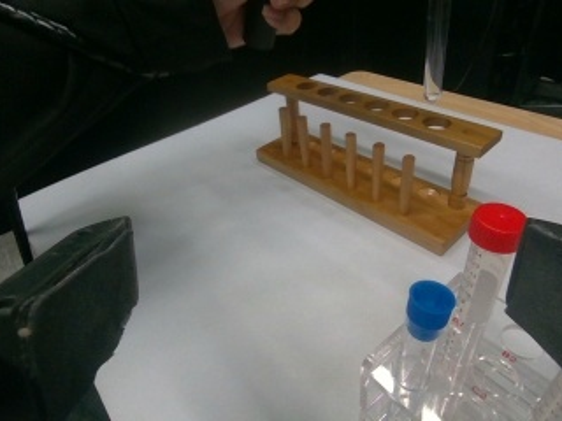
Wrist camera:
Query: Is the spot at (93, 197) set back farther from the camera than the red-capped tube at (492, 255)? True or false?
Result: true
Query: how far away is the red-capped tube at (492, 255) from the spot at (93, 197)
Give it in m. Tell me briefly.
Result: The Euclidean distance from the spot at (93, 197) to the red-capped tube at (492, 255) measures 0.415 m.
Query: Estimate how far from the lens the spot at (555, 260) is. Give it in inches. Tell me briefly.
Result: In this image, the depth of the spot at (555, 260) is roughly 2.9 in.
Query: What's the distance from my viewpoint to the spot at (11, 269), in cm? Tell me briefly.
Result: From where the picture was taken, the spot at (11, 269) is about 131.5 cm away.
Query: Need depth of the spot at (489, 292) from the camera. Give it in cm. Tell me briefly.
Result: Relative to the camera, the spot at (489, 292) sits at a depth of 16.9 cm.
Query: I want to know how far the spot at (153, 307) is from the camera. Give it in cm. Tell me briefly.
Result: Seen from the camera, the spot at (153, 307) lies at a depth of 30.0 cm.
